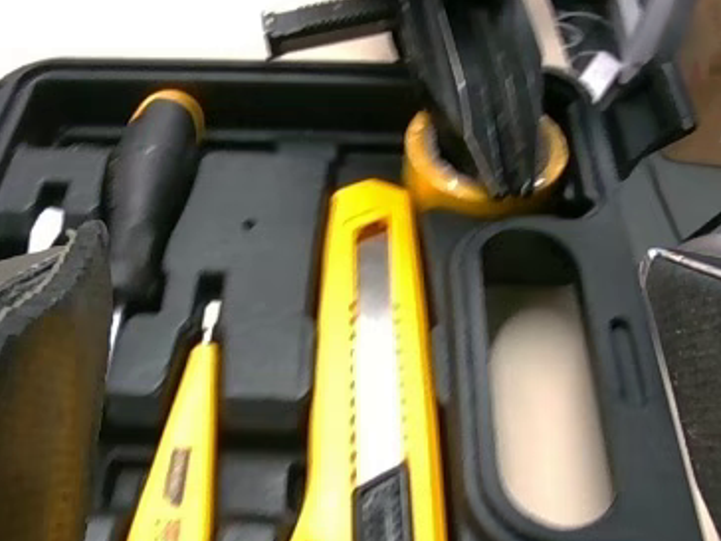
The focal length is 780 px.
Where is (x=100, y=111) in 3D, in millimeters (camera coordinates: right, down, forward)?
(-85, -52, 255)

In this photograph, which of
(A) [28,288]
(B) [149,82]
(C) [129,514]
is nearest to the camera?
(A) [28,288]

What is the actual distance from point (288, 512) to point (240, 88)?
0.448ft

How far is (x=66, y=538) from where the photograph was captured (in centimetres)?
7.4

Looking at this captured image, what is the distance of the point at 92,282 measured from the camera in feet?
0.288

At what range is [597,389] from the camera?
0.591ft

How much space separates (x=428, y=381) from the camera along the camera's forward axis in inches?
7.39

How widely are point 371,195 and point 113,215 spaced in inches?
2.89

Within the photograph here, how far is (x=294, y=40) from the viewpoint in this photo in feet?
0.850

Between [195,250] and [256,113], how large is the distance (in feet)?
0.209

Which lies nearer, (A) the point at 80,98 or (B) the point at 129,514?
(B) the point at 129,514

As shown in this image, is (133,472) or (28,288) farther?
(133,472)

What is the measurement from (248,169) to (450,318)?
8.0 centimetres

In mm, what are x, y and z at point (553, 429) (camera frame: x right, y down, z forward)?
(50, 41, 203)

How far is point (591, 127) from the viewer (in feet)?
0.767

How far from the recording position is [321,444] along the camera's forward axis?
17.5 centimetres

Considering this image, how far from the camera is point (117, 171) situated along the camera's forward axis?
22.7cm

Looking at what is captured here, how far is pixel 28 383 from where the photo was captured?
6.6cm

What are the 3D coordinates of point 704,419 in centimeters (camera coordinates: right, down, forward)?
(3.9, 1.7, 8.8)

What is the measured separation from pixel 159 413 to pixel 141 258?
44mm

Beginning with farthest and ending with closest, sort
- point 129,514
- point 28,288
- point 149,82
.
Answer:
point 149,82, point 129,514, point 28,288
